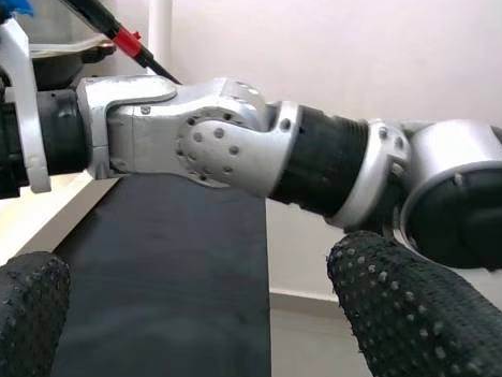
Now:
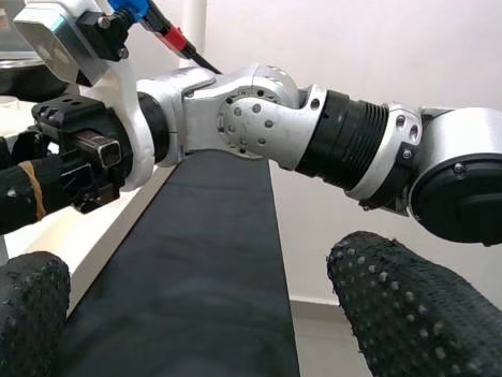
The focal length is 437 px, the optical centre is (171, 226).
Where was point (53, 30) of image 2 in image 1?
moved
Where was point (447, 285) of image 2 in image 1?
on the gripper
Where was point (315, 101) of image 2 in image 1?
moved
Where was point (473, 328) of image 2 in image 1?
on the gripper
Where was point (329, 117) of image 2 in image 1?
moved
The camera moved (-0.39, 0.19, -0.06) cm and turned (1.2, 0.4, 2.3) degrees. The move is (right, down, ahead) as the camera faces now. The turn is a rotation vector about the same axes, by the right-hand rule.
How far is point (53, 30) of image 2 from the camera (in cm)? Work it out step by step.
In image 1: it moved, so can't triangulate
Estimated depth ≈ 20.0 cm
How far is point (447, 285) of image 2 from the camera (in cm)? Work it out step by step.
In image 1: it moves with the camera, so can't triangulate
Estimated depth ≈ 7.3 cm
